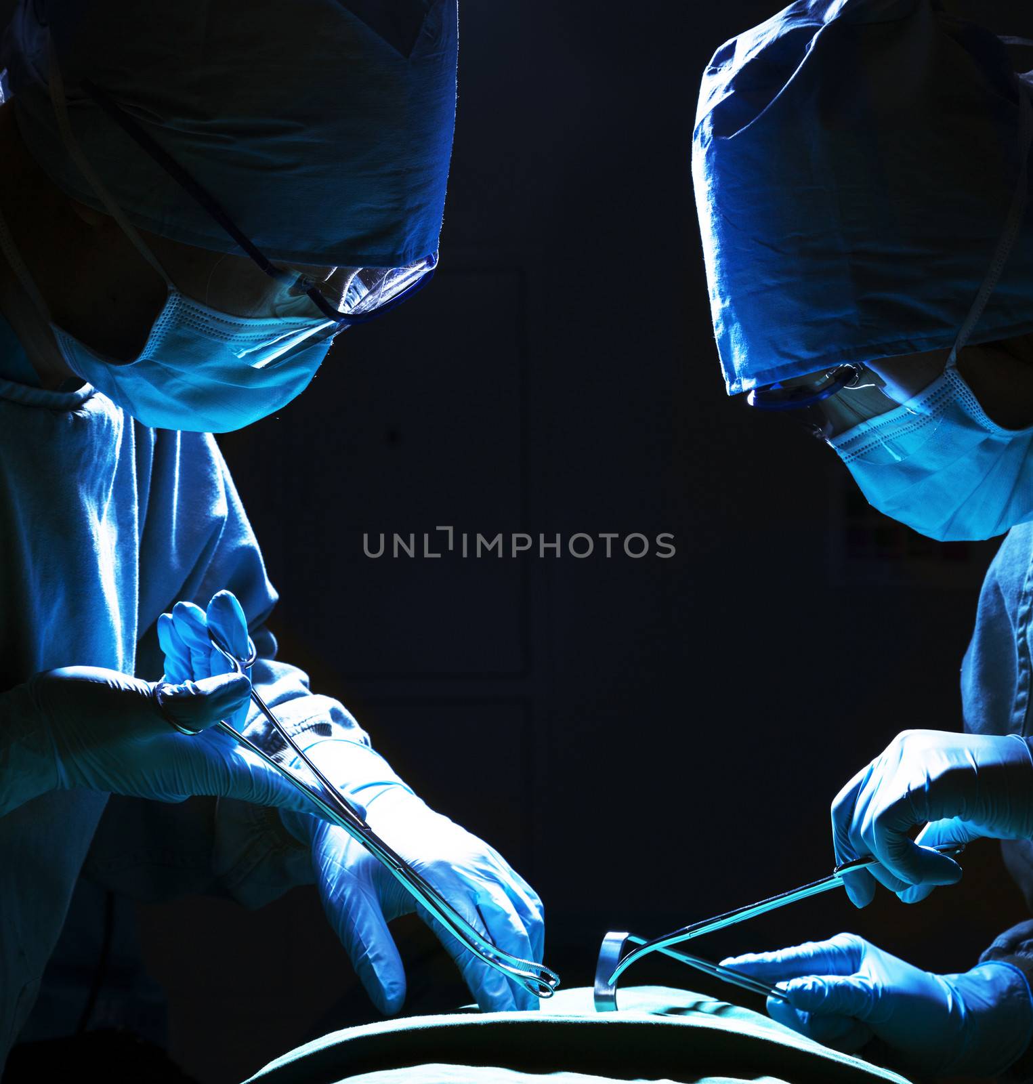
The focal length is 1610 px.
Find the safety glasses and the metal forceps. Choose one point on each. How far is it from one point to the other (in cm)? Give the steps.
Safety glasses: pixel (361, 284), depth ≈ 75.4 cm
Metal forceps: pixel (381, 850), depth ≈ 72.2 cm
Offset in the image plane ≈ 25.9 cm
Depth offset = 75.4 - 72.2 = 3.2 cm
Distance = √(offset in the image plane² + depth offset²) = √(25.9² + 3.2²) = 26.1 cm
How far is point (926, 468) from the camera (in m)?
0.75
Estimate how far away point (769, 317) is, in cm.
71.9
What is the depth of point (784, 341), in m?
0.72
